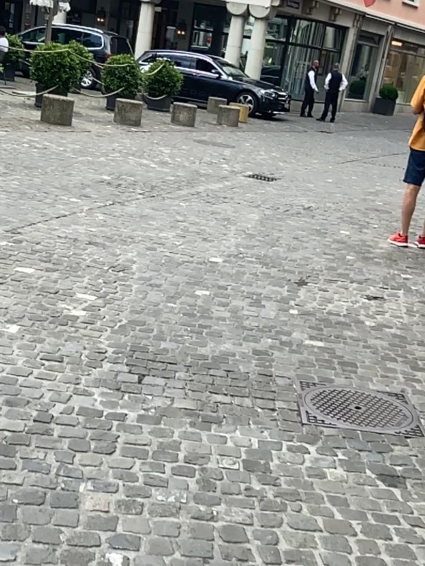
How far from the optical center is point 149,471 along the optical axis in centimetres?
298

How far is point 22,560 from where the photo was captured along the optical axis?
234 cm

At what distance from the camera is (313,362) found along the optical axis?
4376mm

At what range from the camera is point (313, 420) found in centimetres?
364

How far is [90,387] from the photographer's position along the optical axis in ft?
12.0

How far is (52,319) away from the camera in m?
4.43

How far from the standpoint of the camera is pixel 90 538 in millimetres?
2500

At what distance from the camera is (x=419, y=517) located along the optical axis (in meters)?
2.91

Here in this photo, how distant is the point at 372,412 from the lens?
12.6 feet
